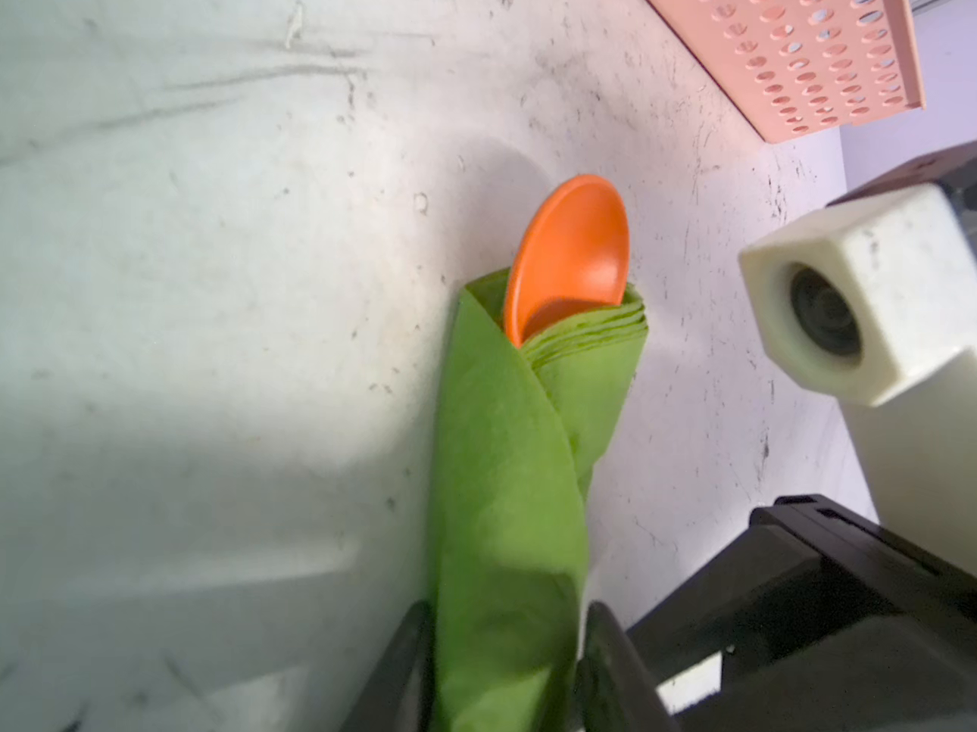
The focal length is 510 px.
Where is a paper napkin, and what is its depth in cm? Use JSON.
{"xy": [510, 484], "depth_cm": 9.2}
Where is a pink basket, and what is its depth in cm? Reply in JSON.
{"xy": [782, 15], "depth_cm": 22.2}
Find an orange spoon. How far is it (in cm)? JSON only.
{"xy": [574, 250], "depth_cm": 11.9}
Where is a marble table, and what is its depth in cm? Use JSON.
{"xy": [116, 291], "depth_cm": 7.0}
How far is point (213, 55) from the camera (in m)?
0.083
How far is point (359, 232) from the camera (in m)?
0.099
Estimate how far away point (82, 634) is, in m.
0.063
